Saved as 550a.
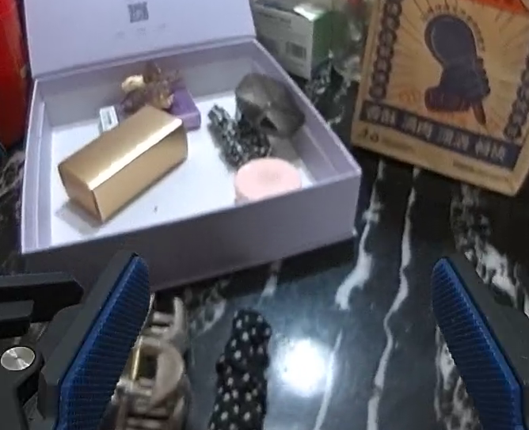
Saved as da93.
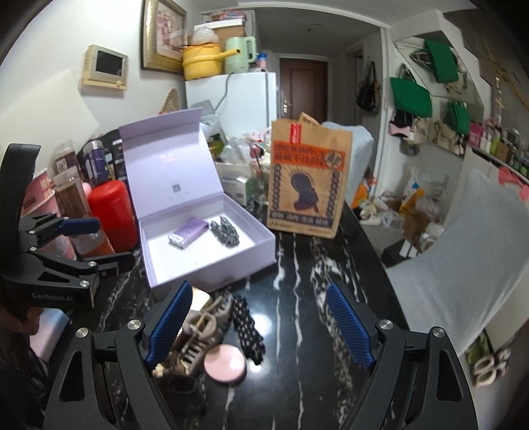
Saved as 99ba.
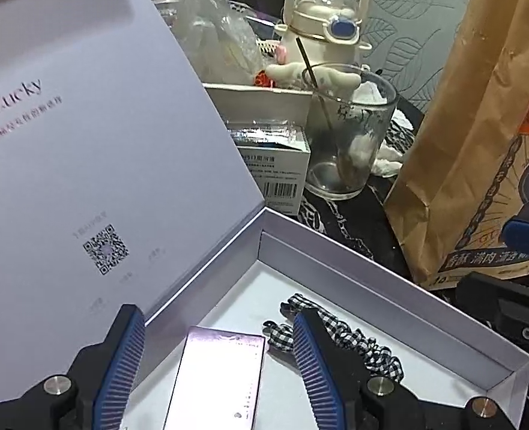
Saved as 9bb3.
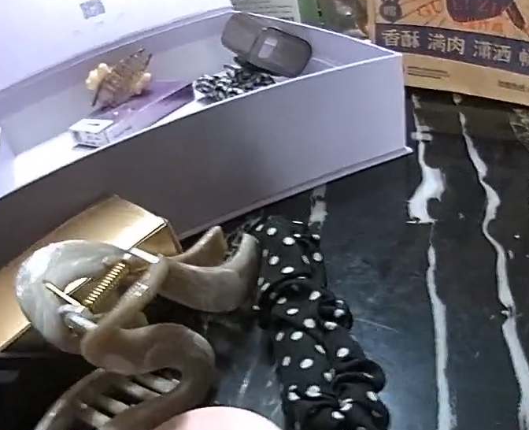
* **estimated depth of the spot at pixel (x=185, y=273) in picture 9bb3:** 0.14 metres.
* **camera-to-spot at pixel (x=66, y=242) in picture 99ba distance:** 0.15 metres.
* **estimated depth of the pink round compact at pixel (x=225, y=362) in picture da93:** 0.20 metres.
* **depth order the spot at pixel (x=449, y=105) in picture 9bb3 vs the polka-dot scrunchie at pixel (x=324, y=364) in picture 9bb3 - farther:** The spot at pixel (x=449, y=105) in picture 9bb3.
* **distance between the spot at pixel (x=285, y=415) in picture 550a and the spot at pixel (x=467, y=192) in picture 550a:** 0.24 metres.
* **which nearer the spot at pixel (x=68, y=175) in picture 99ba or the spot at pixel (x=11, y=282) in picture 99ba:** The spot at pixel (x=11, y=282) in picture 99ba.
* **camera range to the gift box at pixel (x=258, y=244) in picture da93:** 0.33 metres.
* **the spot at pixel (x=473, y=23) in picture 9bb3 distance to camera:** 0.29 metres.
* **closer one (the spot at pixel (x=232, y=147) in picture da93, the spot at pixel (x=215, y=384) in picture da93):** The spot at pixel (x=215, y=384) in picture da93.
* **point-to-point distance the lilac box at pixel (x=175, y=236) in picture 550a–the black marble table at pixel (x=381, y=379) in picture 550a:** 0.15 metres.
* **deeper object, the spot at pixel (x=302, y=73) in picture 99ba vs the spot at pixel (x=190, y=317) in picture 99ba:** The spot at pixel (x=302, y=73) in picture 99ba.
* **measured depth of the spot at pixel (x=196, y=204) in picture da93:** 0.47 metres.
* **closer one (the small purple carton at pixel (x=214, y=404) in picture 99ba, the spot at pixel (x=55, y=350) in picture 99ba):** The spot at pixel (x=55, y=350) in picture 99ba.
